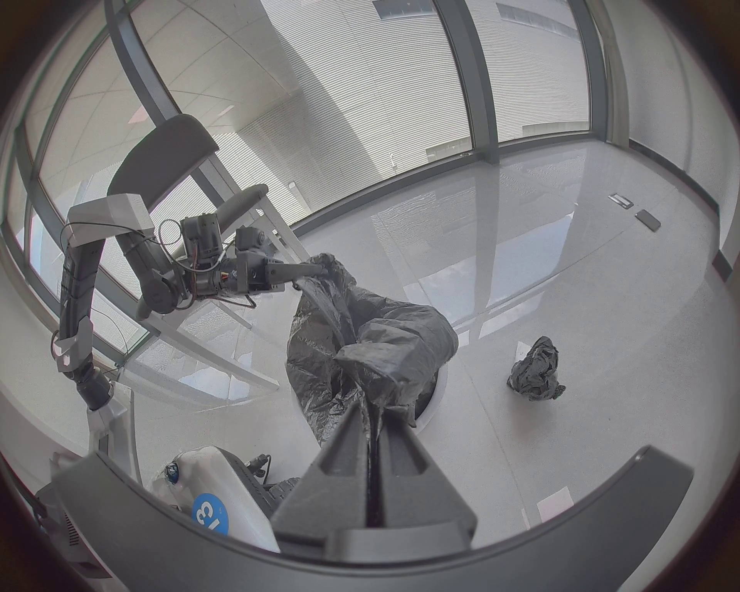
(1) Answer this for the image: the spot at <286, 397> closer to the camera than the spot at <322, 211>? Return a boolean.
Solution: true
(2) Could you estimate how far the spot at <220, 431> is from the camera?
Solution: That's 51.5 cm.
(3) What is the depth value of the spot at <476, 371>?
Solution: Roughly 39.6 cm.
